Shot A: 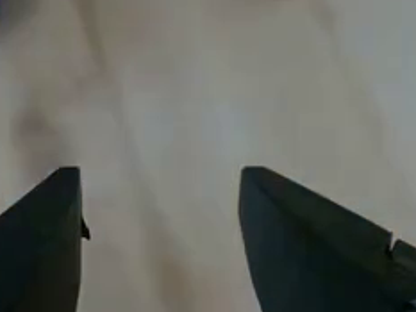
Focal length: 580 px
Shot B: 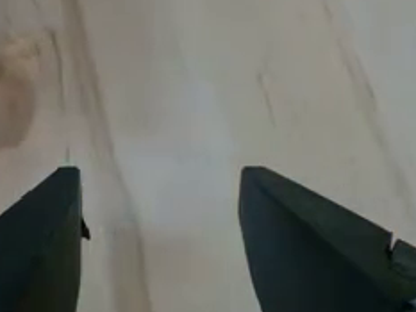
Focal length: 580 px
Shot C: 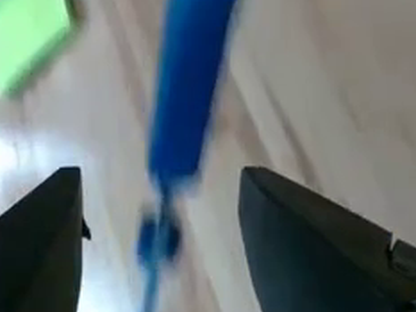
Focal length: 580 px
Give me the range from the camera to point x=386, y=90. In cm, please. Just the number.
19.3

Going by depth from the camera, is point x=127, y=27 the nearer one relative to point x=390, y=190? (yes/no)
No.

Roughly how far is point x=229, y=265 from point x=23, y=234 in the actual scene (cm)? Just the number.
15.4

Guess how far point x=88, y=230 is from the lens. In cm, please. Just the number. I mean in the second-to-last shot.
17.0

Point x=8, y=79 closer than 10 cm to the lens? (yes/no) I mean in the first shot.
No.

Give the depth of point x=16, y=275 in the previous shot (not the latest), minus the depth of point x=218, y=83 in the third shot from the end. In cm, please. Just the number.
-14.9

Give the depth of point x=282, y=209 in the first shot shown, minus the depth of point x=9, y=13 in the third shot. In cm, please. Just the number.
-25.5

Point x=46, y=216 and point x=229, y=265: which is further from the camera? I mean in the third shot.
point x=229, y=265

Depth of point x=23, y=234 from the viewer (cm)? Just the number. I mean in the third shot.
7.5

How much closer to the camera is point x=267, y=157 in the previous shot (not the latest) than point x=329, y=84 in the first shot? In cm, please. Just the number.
3.6

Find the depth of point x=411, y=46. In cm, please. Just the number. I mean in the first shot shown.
22.6

